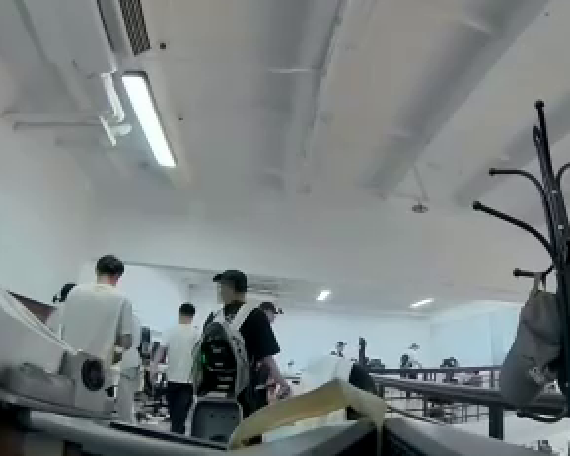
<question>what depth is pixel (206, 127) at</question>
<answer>About 3.33m</answer>
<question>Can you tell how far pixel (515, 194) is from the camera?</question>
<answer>About 3.46m</answer>
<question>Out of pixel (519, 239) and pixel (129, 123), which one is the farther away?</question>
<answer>Pixel (519, 239)</answer>
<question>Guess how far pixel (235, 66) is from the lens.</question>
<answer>About 2.63m</answer>
